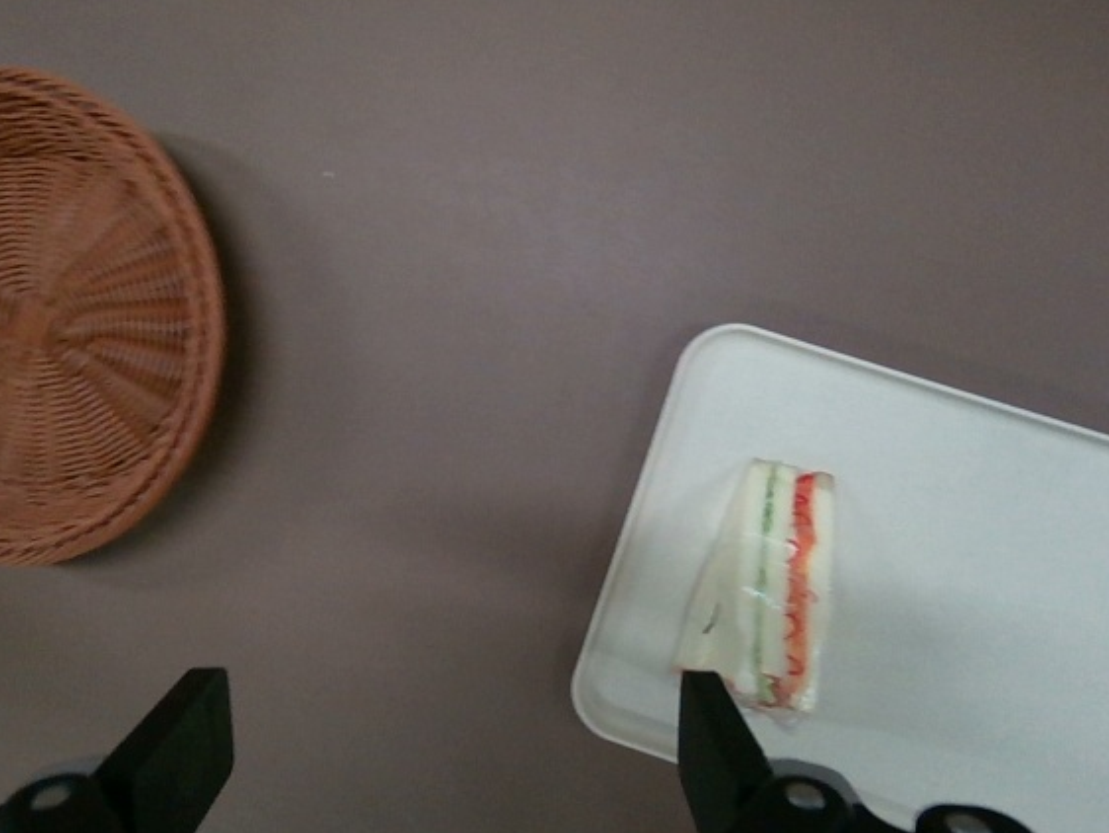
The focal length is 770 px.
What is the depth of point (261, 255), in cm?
47.8
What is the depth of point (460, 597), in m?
0.483
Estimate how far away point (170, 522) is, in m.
0.502
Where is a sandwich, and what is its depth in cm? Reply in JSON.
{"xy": [770, 589], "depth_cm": 38.9}
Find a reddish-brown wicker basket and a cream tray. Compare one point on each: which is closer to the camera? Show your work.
Reddish-brown wicker basket: at (30, 316), depth ≈ 49.2 cm
Cream tray: at (1007, 545), depth ≈ 43.7 cm
Comparison: 43.7 < 49.2
Closer to the camera: cream tray
